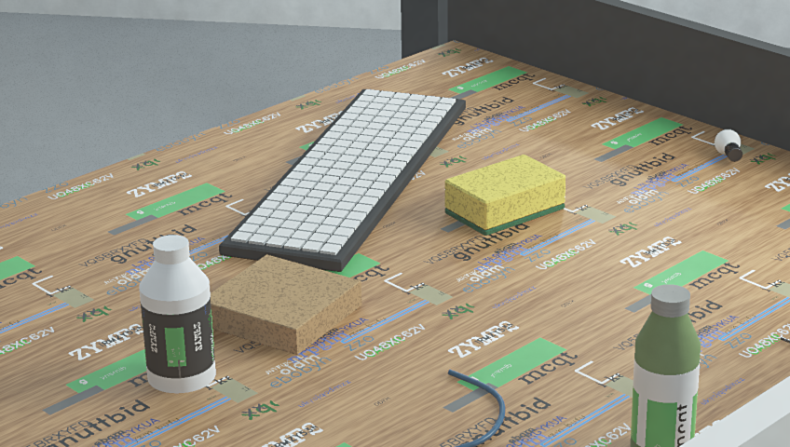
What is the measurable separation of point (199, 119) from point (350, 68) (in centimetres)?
48.9

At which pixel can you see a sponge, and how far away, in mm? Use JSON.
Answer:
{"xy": [505, 195], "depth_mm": 1790}

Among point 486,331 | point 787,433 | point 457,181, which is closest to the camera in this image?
point 787,433

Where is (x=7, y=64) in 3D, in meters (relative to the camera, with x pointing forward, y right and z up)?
(4.669, -1.025, 0.421)

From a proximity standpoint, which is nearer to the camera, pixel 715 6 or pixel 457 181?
pixel 457 181

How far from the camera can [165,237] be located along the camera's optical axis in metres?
1.507

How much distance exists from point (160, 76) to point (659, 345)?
333.5 centimetres

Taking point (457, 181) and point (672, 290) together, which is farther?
point (457, 181)

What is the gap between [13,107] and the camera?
14.431 feet

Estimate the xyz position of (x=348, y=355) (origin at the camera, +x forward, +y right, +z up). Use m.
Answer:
(1.583, -0.041, -0.118)

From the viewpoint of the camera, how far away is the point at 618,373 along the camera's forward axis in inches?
60.87

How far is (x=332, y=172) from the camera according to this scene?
189.8 centimetres

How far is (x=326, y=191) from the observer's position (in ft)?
6.100

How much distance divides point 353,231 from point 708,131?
485mm

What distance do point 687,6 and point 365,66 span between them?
0.872m

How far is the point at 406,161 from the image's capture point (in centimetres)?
192.3

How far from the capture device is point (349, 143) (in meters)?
1.968

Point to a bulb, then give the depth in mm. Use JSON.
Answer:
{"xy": [728, 144], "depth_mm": 1937}

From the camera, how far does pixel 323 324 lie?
1612 mm
